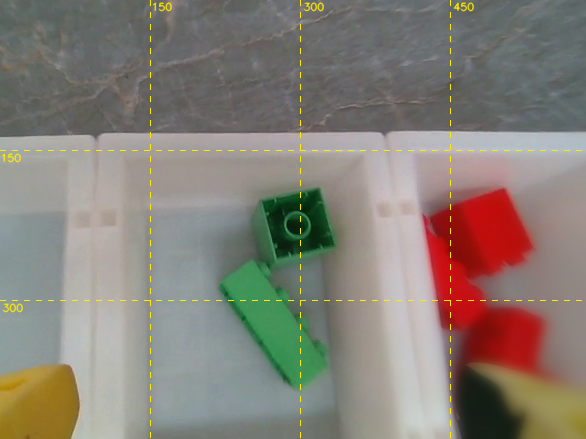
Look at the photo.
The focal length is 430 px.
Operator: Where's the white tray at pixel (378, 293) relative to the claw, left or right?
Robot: Right!
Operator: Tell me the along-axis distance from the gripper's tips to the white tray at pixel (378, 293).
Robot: 8.1 cm.
